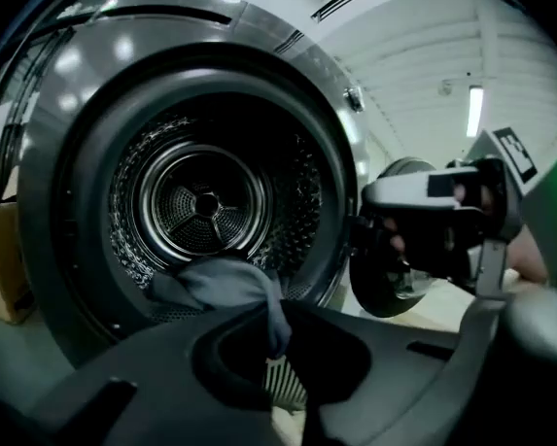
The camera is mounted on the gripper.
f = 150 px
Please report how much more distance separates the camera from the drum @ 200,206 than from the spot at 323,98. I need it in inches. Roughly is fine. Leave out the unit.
14

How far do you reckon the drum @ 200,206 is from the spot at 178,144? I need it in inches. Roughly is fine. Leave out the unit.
10

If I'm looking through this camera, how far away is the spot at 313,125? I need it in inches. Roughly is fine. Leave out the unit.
8

